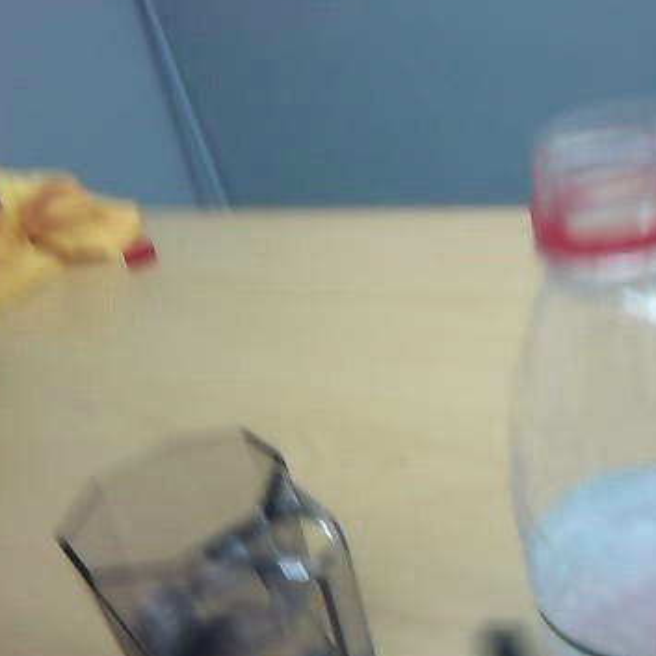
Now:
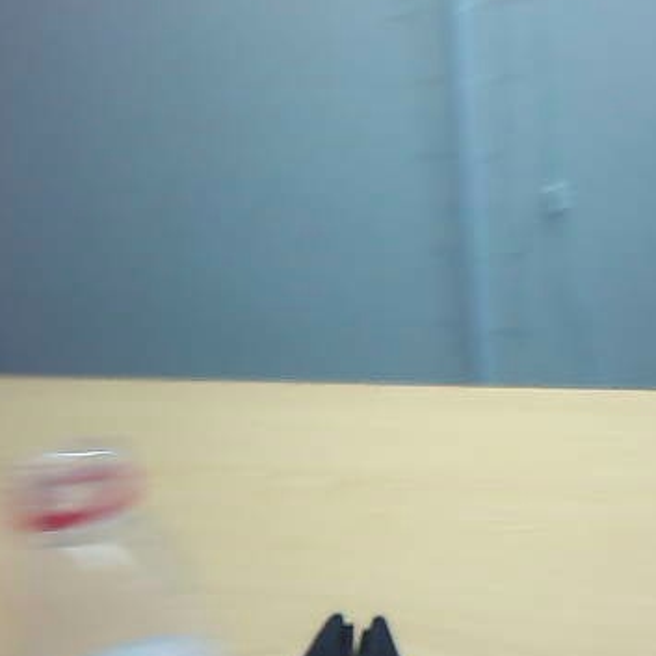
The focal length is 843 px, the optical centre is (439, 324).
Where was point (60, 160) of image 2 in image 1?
[293, 13]
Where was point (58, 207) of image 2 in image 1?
[293, 63]
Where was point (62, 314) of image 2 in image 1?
[300, 175]
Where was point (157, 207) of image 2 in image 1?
[389, 56]
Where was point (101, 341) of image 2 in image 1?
[337, 200]
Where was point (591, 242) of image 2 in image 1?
out of view
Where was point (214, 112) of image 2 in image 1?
out of view
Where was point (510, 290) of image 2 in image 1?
out of view
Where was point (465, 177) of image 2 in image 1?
out of view
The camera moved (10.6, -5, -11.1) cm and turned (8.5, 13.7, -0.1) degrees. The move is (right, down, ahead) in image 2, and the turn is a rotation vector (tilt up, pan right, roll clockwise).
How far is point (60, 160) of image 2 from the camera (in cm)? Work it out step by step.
In image 1: (293, 13)
Lens distortion: small
With the camera's turn undone = (293, 13) rotated by (-8.5, -13.7, 0.1) degrees = (84, 132)
Parallax in y = 132 - 160 = -28 px
Pixels from centre = 132 - 324 = -192 px
Depth = (focal length × move down - pixels from centre × move ahead) / parallax = (843 × (-5) - (-192) × (-11.1)) / (-28) = (-4215 - 2131.2) / (-28) = -6346.2 / (-28) = 226.7 cm
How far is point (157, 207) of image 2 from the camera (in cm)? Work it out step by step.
In image 1: (389, 56)
Lens distortion: small
With the camera's turn undone = (389, 56) rotated by (-8.5, -13.7, 0.1) degrees = (185, 180)
Parallax in x = 185 - 157 = 28 px
Pixels from centre = 185 - 439 = -254 px
Depth = (focal length × move right - pixels from centre × move ahead) / parallax = (843 × 10.6 - (-254) × (-11.1)) / 28 = (8935.8 - 2819.4) / 28 = 6116.4 / 28 = 218.4 cm
